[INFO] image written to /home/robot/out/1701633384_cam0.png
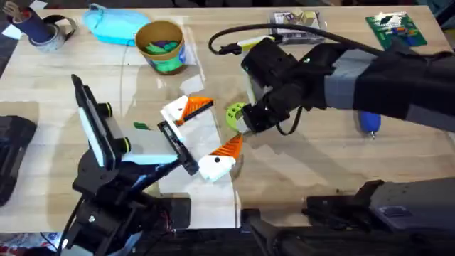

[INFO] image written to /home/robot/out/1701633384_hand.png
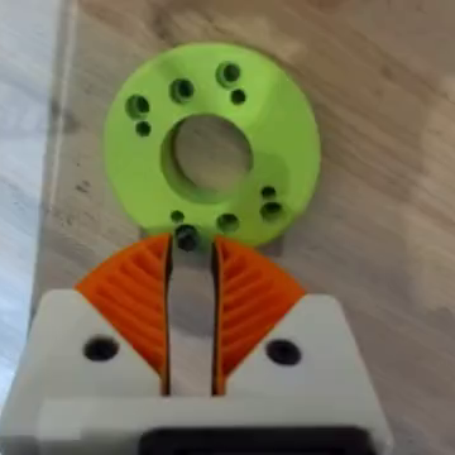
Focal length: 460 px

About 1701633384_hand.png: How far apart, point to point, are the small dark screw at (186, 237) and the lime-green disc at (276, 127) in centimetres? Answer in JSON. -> {"result_cm": 5.9}
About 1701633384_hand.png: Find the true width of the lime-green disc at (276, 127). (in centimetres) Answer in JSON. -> {"result_cm": 9.0}
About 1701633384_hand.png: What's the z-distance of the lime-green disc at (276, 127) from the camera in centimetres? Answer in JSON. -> {"result_cm": 18.6}
